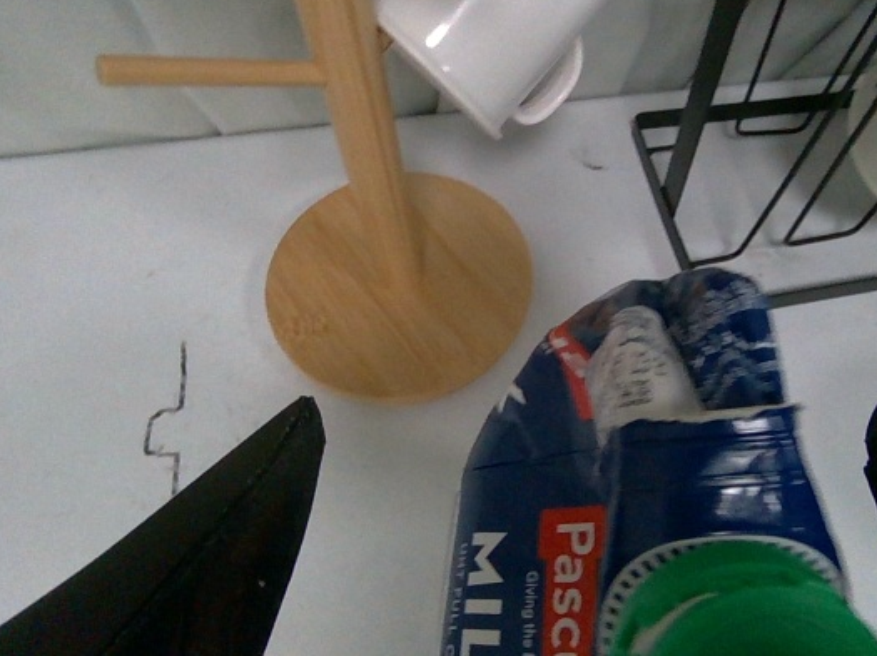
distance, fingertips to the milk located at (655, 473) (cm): 2.7
